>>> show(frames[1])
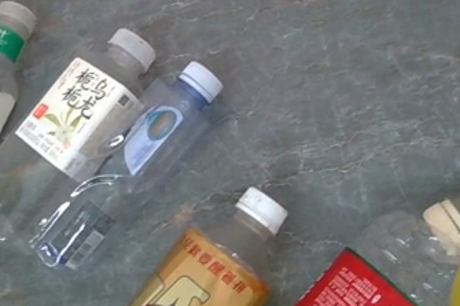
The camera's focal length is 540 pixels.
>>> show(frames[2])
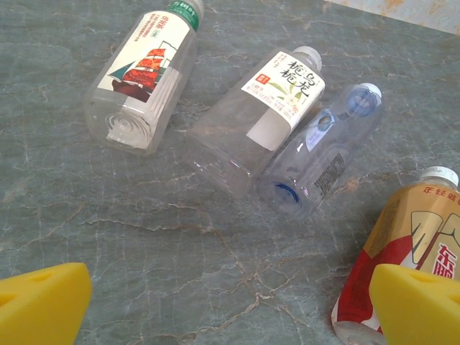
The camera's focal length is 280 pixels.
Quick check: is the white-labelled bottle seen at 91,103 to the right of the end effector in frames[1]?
Nope

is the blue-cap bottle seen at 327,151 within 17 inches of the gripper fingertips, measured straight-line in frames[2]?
Yep

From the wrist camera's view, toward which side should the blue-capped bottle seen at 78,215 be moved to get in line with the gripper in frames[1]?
right

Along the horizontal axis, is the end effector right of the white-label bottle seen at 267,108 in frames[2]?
Nope

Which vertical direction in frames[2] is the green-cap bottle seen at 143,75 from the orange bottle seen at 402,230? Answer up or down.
up

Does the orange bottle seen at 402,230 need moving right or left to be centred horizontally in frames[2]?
left

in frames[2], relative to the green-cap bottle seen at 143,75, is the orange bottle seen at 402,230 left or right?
right

